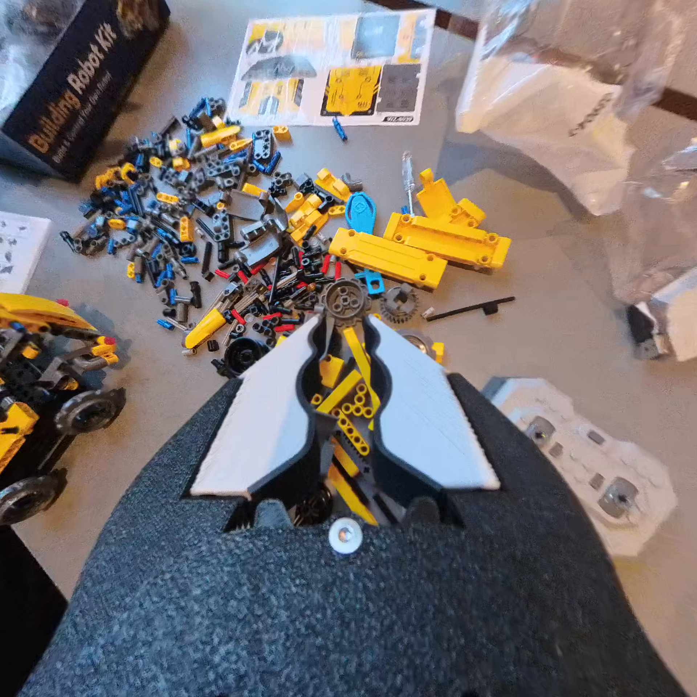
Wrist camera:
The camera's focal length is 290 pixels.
Need depth of the point at x=678, y=7 from the camera.
Options: 21.2 cm | 31.0 cm
21.2 cm
Which is farther away in this picture, the point at x=589, y=278 or the point at x=23, y=574?
Options: the point at x=23, y=574 | the point at x=589, y=278
the point at x=23, y=574
What's the z-distance of the point at x=367, y=82 from the camera?
Options: 111.1 cm | 55.1 cm | 27.3 cm
27.3 cm
Work out how far the point at x=380, y=431 is from the camera's viewpoint.
Options: 7.6 cm | 15.2 cm | 30.2 cm | 59.9 cm
7.6 cm
What's the as-the-crow-flies distance from the point at x=367, y=82 to the point at x=678, y=7?
Options: 4.8 cm | 22.9 cm | 49.9 cm | 10.5 cm
22.9 cm
Any idea how far the point at x=38, y=556 is from the point at x=589, y=278?
Options: 48.1 cm | 34.3 cm
48.1 cm
